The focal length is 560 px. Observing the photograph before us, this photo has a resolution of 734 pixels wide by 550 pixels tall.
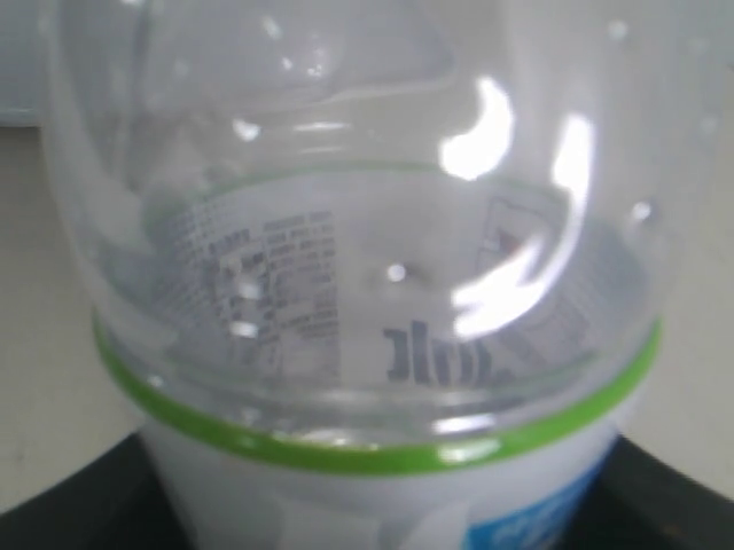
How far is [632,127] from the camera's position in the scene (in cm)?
34.6

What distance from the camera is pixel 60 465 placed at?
0.19 meters

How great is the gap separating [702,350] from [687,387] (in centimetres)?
2.4

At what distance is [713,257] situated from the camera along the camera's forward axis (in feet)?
0.98

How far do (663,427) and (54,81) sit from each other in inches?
12.49

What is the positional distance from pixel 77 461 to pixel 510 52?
29.6 centimetres

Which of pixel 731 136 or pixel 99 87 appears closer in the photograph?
pixel 99 87

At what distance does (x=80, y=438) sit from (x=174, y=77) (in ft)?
0.58

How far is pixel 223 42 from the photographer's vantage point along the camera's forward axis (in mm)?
291

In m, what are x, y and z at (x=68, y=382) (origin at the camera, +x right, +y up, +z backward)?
(-0.105, -0.047, -0.201)

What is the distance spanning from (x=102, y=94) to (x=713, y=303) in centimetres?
31.6

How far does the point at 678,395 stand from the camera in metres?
0.25

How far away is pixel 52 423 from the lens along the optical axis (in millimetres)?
193

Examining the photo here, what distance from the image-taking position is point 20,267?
0.22 metres

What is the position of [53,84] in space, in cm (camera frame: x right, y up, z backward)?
(-15.1, 8.0, -27.6)

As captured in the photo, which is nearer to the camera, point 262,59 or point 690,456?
point 690,456

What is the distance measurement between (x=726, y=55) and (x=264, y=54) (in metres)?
0.33

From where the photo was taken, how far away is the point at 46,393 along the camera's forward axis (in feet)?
0.65

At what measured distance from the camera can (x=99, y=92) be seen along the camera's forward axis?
278mm

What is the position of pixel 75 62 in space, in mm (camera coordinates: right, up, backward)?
(-142, 91, -278)
